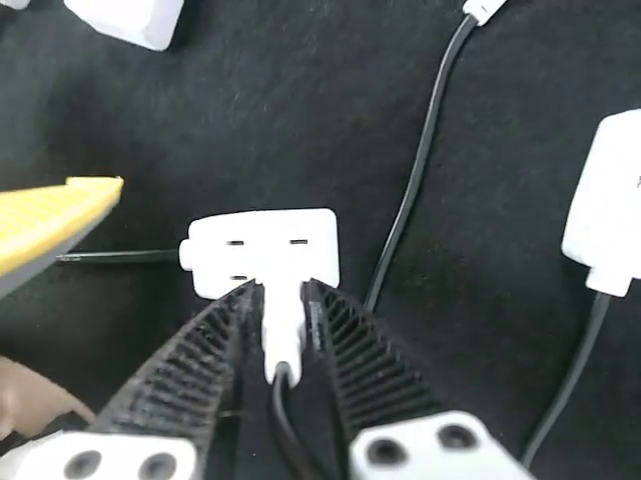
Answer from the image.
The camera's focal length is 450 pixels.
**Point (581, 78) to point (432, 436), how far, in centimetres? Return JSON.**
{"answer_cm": 13.2}

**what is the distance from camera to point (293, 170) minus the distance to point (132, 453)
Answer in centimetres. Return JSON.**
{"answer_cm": 9.3}

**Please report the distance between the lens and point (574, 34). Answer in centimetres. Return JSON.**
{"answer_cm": 15.0}

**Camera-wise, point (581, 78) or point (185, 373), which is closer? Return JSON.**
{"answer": "point (185, 373)"}

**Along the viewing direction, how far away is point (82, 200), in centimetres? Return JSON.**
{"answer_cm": 11.8}

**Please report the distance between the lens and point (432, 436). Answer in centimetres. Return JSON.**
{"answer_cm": 7.7}

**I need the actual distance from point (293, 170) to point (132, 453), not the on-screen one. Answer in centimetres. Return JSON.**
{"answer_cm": 11.2}

